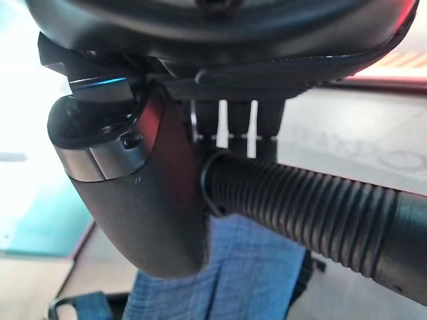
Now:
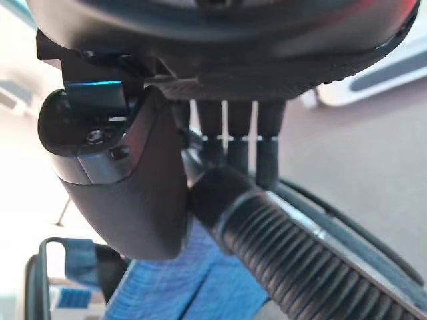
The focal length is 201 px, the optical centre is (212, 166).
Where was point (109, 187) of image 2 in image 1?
on the gripper
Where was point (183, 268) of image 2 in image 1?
hidden
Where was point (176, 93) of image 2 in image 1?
on the gripper
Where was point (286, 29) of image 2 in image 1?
on the gripper
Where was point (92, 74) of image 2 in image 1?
on the gripper
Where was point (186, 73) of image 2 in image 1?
on the gripper
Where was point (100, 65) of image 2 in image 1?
on the gripper
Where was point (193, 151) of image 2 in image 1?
hidden
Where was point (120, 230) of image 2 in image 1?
on the gripper
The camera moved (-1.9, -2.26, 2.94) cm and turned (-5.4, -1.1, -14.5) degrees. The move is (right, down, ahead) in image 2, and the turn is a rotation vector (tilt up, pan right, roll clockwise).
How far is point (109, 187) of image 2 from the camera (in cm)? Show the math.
In image 1: it moves with the camera, so can't triangulate
Depth by eye: about 6.2 cm
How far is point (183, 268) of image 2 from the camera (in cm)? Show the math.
In image 1: hidden, so can't triangulate
Depth by eye: about 17.4 cm
